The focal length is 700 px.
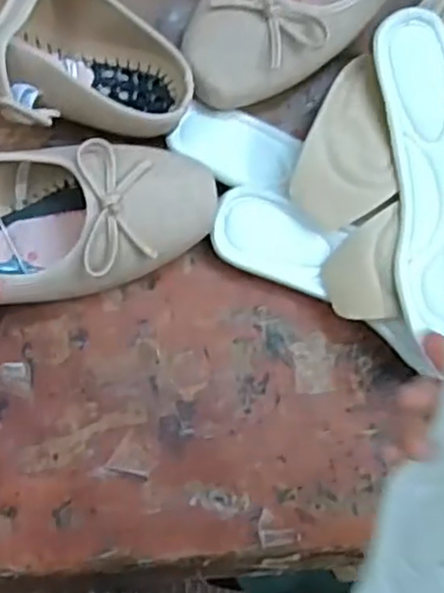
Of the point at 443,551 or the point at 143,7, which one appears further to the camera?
the point at 143,7

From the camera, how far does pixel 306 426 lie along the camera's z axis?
1.495 feet

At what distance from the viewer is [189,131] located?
0.458 m

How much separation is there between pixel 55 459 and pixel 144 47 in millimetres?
259

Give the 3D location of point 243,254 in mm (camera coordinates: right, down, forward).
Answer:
(12, -25, 450)

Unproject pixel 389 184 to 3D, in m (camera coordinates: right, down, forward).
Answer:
(0.103, -0.069, 0.468)

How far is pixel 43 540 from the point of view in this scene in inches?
15.57

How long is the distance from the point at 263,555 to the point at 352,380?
126mm

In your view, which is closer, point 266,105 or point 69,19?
point 69,19

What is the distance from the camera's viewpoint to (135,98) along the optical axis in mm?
443

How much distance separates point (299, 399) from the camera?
45.9cm

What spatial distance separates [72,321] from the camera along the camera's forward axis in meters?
0.422

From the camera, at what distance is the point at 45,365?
0.413 m

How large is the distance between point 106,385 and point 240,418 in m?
0.087

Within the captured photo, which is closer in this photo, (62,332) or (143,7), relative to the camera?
(62,332)

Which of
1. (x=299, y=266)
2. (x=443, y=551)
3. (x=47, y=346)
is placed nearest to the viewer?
(x=443, y=551)

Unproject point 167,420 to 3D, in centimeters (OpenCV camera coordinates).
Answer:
(-3.4, 7.7, 42.9)

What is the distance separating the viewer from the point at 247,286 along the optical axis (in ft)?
1.500

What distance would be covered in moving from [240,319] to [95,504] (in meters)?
0.148

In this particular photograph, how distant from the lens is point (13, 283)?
37.7cm

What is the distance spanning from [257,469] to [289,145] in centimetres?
21.0

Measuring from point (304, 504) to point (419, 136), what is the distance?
9.57 inches

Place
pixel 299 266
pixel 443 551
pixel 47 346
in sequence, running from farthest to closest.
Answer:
pixel 299 266, pixel 47 346, pixel 443 551
